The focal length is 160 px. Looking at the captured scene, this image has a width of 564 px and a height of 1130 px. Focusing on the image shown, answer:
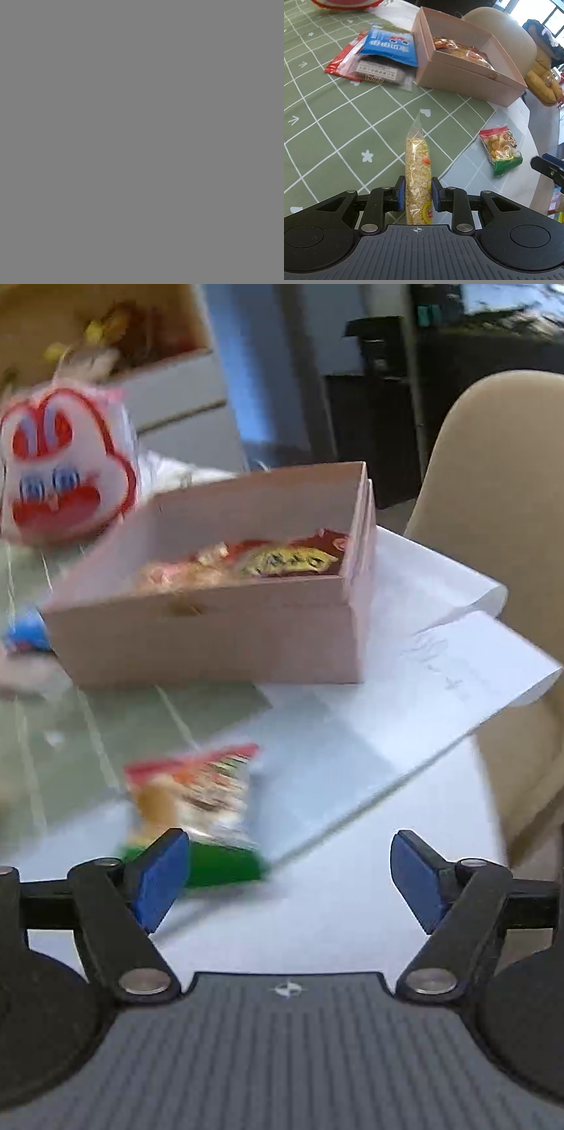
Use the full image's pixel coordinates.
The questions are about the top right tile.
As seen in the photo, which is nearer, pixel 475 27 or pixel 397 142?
pixel 397 142

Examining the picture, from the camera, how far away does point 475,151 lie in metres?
0.217

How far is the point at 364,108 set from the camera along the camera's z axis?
187mm

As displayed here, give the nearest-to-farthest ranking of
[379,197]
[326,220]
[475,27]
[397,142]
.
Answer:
[326,220], [379,197], [397,142], [475,27]

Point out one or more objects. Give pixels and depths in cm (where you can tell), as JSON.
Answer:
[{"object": "open pink box", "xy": [459, 80], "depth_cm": 22.7}, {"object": "clear-wrapped dark snack", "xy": [377, 72]}, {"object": "small cartoon snack packet", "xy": [500, 148], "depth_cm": 21.8}, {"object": "blue packet", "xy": [390, 46], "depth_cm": 21.8}, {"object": "red packet", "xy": [341, 64], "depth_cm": 19.8}]

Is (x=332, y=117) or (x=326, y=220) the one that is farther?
(x=332, y=117)

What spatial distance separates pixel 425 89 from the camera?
23.5 cm

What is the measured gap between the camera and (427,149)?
15.5 centimetres

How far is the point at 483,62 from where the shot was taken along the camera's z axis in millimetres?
232

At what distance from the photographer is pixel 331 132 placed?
16.0 centimetres

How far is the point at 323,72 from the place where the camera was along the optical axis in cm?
19.0

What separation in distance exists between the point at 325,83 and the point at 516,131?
334 mm

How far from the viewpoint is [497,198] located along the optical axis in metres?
0.084

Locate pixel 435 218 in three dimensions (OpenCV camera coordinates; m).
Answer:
(0.013, 0.083, 0.159)

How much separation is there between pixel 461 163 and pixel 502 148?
0.070 meters

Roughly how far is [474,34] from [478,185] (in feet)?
1.143

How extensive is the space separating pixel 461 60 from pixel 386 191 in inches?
7.37

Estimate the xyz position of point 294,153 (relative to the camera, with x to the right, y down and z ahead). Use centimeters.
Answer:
(-14.0, 1.5, 13.4)
